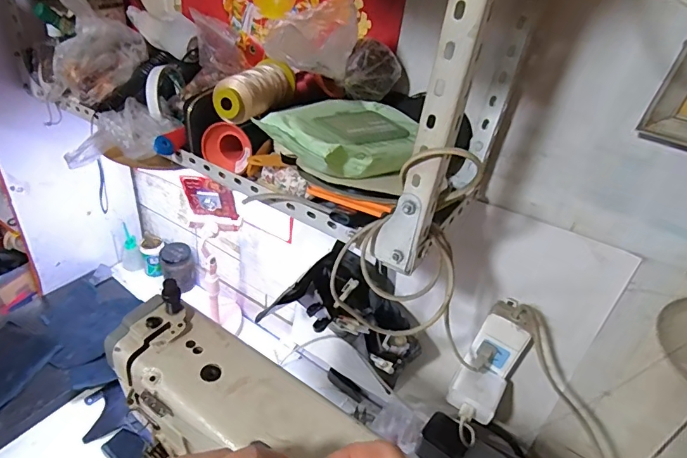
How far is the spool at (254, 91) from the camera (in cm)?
51.3
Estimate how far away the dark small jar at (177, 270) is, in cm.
97.7
